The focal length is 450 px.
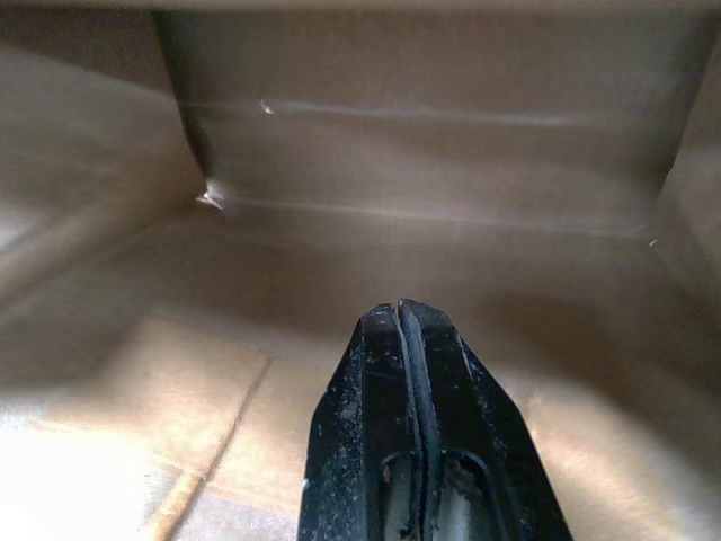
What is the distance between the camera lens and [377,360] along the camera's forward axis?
2.96 inches

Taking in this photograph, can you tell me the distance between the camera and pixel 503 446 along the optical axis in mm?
62

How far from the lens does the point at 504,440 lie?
0.06m

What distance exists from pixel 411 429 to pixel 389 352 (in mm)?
16

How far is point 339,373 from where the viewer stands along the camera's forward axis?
0.08 meters

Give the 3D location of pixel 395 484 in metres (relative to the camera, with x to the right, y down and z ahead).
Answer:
(0.005, 0.029, 0.061)

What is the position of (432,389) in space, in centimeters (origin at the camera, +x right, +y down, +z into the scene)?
(1.1, 1.7, 6.5)

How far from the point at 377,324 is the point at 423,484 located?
3.1 cm

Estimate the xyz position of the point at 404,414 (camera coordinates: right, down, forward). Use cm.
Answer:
(0.7, 2.0, 6.4)

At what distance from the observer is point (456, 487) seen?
0.200 ft

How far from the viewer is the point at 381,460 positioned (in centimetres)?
6.0

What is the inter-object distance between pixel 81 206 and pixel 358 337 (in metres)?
0.21

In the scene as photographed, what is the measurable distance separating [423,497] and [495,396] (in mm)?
19

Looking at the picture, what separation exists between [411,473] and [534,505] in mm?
16

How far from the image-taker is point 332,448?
0.207 feet

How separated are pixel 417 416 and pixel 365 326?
0.02 m

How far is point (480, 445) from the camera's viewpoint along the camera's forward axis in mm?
62

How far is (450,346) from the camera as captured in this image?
0.08 m
